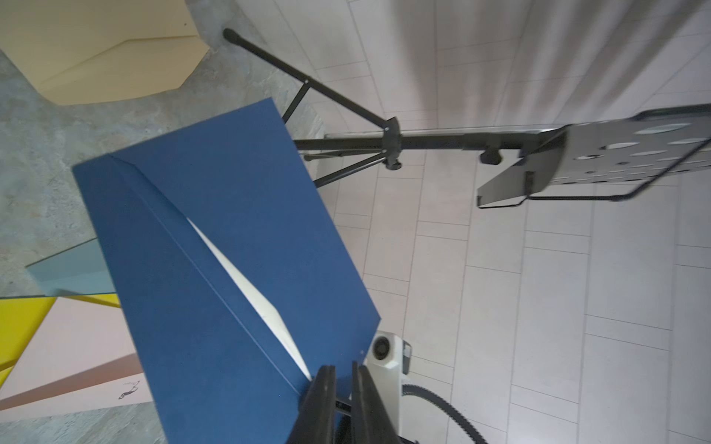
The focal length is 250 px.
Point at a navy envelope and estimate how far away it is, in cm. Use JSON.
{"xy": [220, 173], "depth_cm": 14.6}
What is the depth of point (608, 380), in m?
0.499
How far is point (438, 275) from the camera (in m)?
0.636
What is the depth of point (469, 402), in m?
0.576
